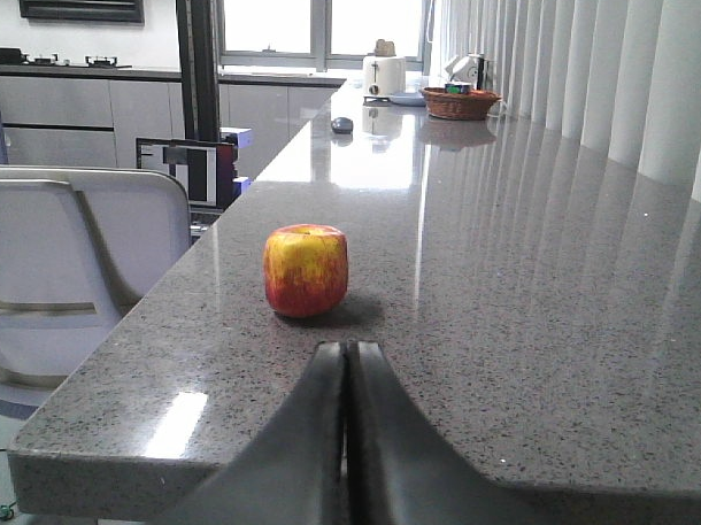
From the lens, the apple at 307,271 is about 0.42 m away.
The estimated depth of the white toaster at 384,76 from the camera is 2.14 m.
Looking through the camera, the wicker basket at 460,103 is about 1.66 m away.
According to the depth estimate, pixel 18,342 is 0.96 m from the camera.
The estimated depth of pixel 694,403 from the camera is 0.36 m.
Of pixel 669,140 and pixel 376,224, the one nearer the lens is pixel 376,224.
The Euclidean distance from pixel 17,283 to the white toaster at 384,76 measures 1.59 m.
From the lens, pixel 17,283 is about 0.89 m away.
